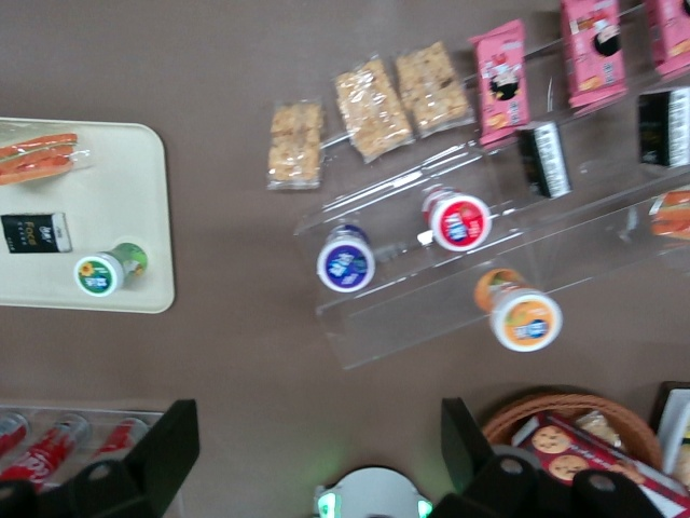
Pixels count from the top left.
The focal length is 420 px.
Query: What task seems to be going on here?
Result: A robot seems to be moving snacks and other small items between a clear rack and a tray.
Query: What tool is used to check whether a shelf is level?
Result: A spirit level
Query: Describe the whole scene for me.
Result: A brown-grey surface holds a clear plastic rack with snack packets, small black packs and round tubs on and around it. A pale tray on the left holds a wrapped sandwich, a black pack and a tub, while red cans and a wicker basket of snacks sit near the bottom. Dark gripper parts and a white device with green lights show at the bottom edge.
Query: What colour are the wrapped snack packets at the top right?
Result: Pink
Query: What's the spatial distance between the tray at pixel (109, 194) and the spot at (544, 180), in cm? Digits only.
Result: 55.3
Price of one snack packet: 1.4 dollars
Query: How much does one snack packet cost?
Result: One snack packet costs 1.4 dollars.
